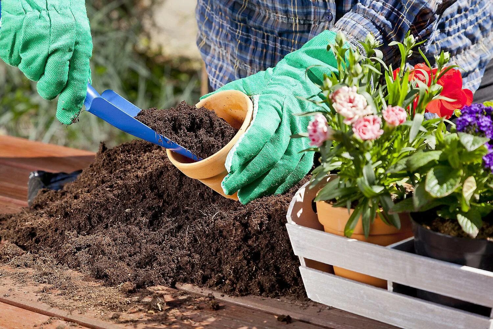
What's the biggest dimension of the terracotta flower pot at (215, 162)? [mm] 122 millimeters
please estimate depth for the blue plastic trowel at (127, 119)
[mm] 868 millimeters
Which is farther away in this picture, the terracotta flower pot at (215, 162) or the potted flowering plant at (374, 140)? The terracotta flower pot
